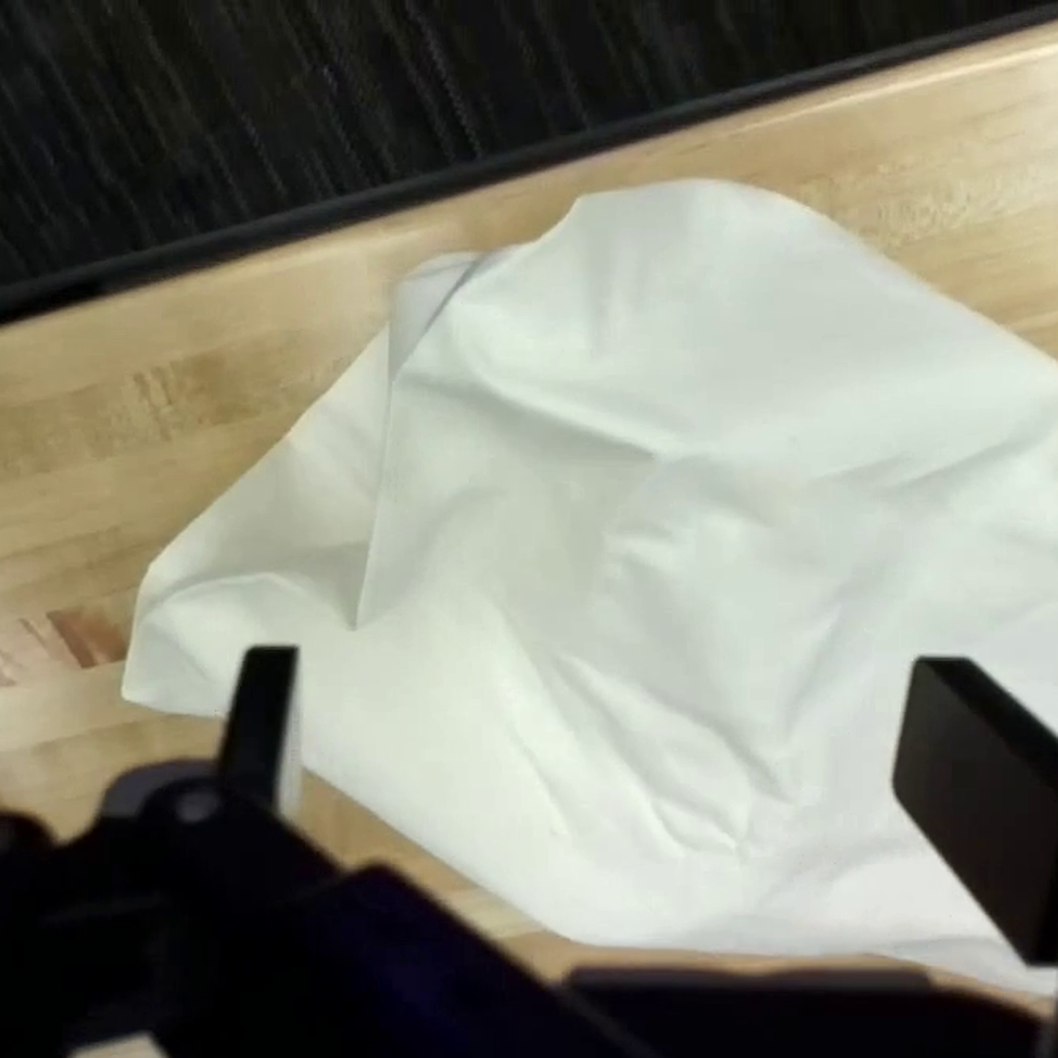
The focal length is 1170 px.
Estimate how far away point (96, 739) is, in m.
0.47
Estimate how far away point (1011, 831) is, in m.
0.14
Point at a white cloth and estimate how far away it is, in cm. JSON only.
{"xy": [695, 525], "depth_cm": 29.0}
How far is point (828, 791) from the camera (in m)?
0.33
